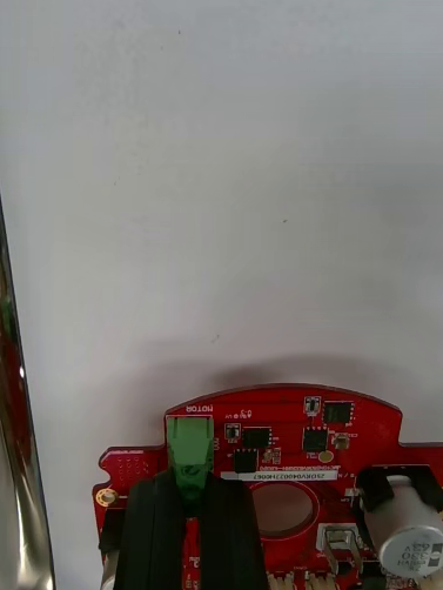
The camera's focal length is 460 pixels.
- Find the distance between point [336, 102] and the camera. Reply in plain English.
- That's 0.105 m.
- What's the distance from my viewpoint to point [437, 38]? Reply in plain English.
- Estimated at 0.102 m.
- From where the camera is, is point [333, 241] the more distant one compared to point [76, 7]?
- yes
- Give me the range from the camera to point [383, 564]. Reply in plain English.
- 0.117 m, roughly.
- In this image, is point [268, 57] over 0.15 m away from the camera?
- no
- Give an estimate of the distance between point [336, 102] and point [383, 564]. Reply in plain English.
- About 0.111 m apart.
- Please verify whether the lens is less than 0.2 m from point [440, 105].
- yes
